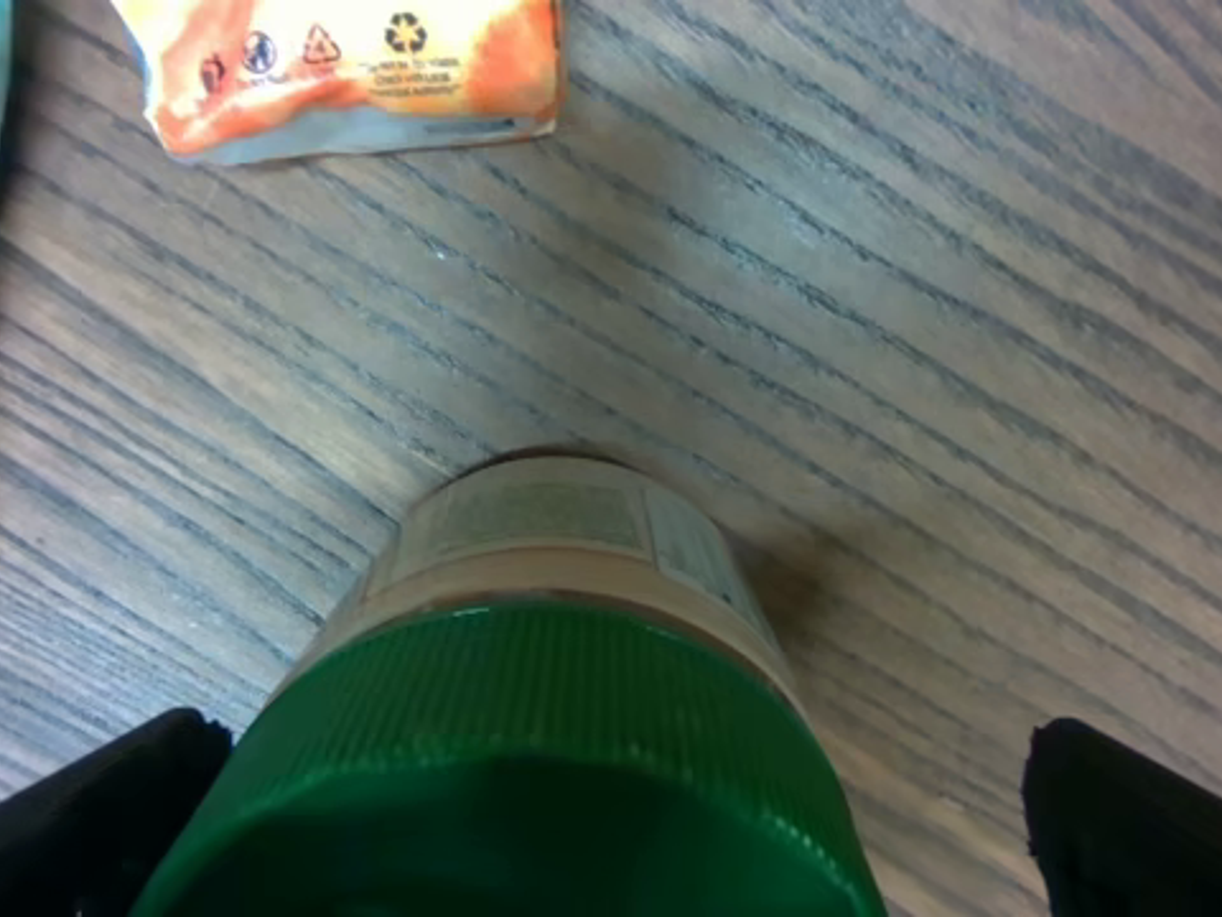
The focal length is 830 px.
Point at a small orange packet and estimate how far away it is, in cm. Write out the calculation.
Position in the image: (286, 77)
Opposite edges: (148, 81), (563, 81)
Span in pixels = 563 - 148 = 415 px
Actual span ≈ 5.1 cm
Depth = focal length · actual span / span in pixels = 830 · 5.1 / 415 = 10.2 cm
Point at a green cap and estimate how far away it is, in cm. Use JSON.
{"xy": [525, 760], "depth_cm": 6.1}
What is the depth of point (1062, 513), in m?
0.14
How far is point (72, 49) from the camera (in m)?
0.12
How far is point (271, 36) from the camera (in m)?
0.10
